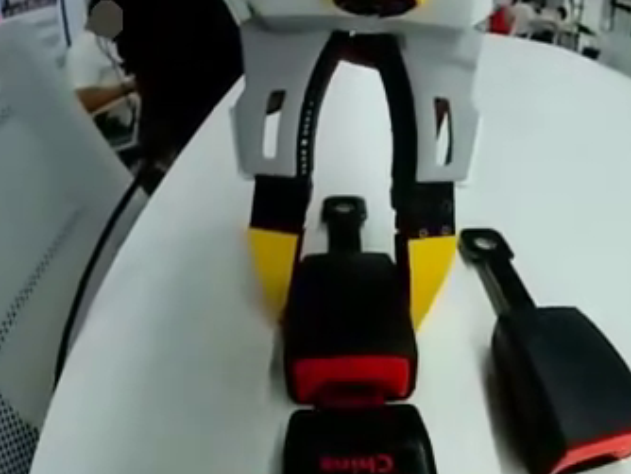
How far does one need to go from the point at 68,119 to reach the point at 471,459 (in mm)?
328

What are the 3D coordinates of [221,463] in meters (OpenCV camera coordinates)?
(-0.038, 0.085, 0.133)

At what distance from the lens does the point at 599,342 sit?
131 millimetres

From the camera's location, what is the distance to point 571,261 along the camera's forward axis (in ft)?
0.711

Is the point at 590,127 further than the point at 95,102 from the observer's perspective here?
No

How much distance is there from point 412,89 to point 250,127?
0.219 feet

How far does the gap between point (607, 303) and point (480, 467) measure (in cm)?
13.4

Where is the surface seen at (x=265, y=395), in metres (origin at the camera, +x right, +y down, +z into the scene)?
(-0.022, 0.066, 0.159)

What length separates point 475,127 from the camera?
0.517ft

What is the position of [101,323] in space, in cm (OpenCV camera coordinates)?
(-12.1, 4.4, 19.9)

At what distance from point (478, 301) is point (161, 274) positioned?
0.597 feet

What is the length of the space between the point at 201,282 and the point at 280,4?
156mm

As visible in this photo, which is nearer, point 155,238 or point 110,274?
point 110,274

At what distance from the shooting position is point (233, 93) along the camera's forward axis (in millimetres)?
551

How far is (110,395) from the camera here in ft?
0.526

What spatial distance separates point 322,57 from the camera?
151 mm

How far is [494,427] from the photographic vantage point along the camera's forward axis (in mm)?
136

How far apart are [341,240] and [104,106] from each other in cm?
156.1

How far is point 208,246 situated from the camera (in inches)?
9.78

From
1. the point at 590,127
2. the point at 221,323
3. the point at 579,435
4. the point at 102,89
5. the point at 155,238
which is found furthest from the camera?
the point at 102,89

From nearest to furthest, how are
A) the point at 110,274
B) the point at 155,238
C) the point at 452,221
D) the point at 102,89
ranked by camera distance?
the point at 452,221
the point at 110,274
the point at 155,238
the point at 102,89

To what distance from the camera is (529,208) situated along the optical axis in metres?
0.266

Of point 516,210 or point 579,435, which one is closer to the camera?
point 579,435
